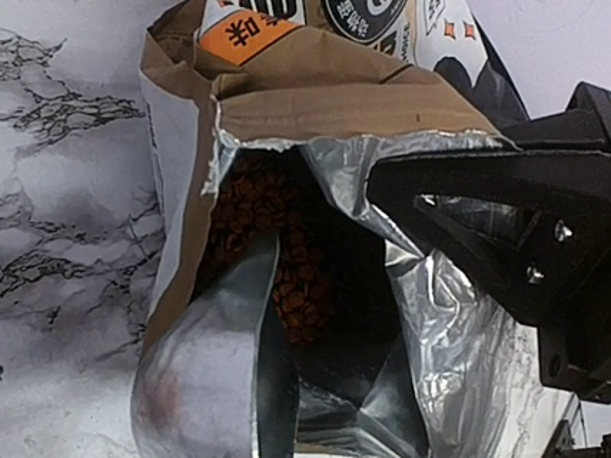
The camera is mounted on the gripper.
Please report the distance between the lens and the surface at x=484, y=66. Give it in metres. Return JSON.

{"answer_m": 0.317}

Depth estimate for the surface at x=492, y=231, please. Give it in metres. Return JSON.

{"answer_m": 0.162}

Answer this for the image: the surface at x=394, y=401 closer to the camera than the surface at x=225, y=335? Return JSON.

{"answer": false}

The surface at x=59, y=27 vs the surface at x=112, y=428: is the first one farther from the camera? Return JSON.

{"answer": true}

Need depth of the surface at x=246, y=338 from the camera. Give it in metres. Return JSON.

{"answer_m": 0.101}

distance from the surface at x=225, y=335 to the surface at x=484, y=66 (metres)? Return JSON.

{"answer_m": 0.295}

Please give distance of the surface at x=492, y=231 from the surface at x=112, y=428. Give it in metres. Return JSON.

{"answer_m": 0.163}

